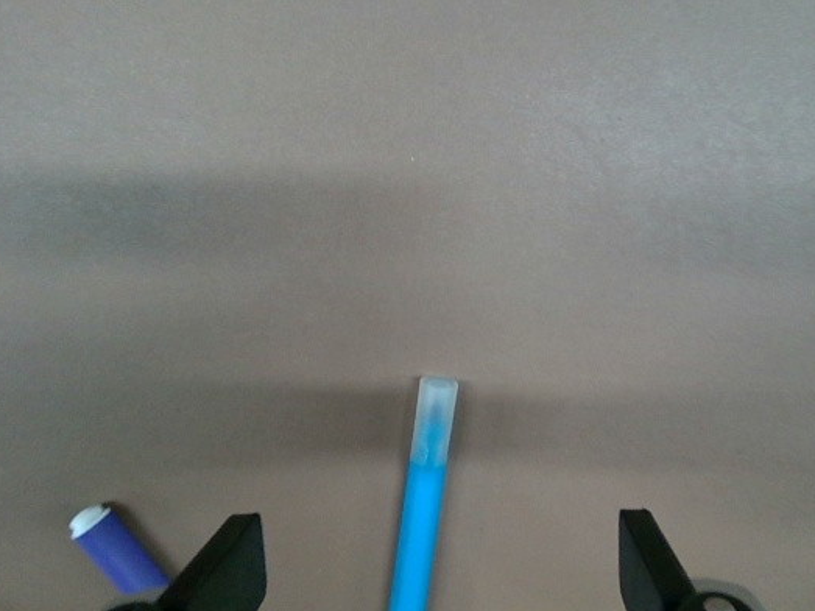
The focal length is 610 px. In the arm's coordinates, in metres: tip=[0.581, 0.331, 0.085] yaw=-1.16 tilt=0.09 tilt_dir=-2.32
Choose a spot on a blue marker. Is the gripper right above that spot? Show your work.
Blue marker: at (438, 392)
Spot straight below the gripper: (445, 412)
Error right in the image ~ -0.002 m
Error up in the image ~ 0.007 m
Image right, in the arm's axes = (cos(yaw), sin(yaw)) = (cos(-1.16), sin(-1.16)) = (0.399, -0.917)
Image up, in the arm's axes = (-sin(yaw), cos(yaw)) = (0.917, 0.399)
Move = error right * image right + error up * image up = -0.002 * (0.399, -0.917) + 0.007 * (0.917, 0.399) = (0.006, 0.005) m
Target = tip + move = (0.581, 0.331) + (0.006, 0.005) = (0.587, 0.336) m
Length of the move = sqrt(0.006**2 + 0.005**2) = 0.008 m
Lined up (within 0.02 m)? 0.008 < 0.02, so yes
